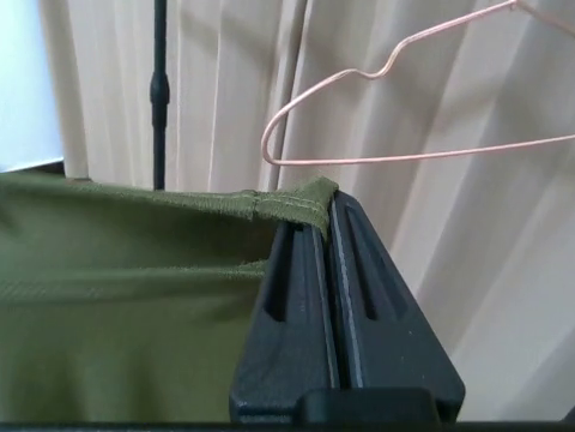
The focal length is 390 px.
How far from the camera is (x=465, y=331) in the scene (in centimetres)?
75.1

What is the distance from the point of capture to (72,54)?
108.3cm

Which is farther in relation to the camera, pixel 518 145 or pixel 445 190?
pixel 445 190

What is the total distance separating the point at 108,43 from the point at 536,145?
97.5 centimetres

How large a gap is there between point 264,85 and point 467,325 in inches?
24.34

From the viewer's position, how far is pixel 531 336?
27.01 inches

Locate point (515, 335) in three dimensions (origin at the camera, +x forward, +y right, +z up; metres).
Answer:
(0.708, 0.417, -0.218)

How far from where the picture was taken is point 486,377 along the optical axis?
0.781 meters

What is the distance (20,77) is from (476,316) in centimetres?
184.4

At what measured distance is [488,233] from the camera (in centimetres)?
64.8

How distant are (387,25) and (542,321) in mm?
558

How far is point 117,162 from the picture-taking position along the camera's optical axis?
1.199 metres

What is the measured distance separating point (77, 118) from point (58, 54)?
0.191 metres

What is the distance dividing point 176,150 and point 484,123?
71.2 centimetres

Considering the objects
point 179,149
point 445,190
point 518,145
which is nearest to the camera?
point 518,145

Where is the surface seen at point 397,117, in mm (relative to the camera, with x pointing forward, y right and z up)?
(631, 177, 159)

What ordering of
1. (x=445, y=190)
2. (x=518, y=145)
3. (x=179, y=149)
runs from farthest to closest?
(x=179, y=149) > (x=445, y=190) > (x=518, y=145)

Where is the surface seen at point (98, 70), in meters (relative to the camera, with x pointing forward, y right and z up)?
(1.079, -0.519, 0.401)

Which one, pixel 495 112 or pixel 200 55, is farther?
pixel 200 55

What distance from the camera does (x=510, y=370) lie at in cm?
73.7

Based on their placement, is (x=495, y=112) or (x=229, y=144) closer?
(x=495, y=112)

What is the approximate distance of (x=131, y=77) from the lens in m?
1.021

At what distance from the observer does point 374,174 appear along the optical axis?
0.707 metres
